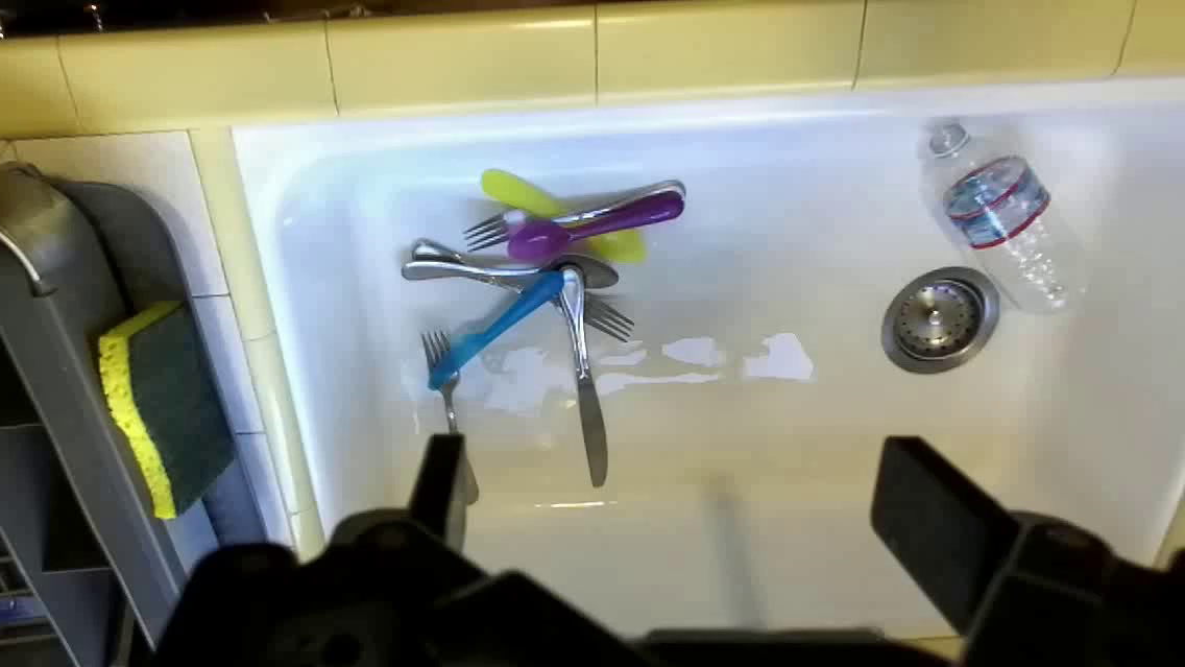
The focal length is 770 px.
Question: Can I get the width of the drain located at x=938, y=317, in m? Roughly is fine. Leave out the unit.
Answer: 0.11

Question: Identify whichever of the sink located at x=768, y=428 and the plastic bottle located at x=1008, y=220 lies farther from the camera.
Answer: sink

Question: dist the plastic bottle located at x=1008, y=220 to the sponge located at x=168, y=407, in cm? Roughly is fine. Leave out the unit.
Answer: 66

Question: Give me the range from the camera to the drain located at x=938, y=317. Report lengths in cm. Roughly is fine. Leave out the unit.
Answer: 72

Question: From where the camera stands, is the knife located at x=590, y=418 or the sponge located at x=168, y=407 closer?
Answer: sponge

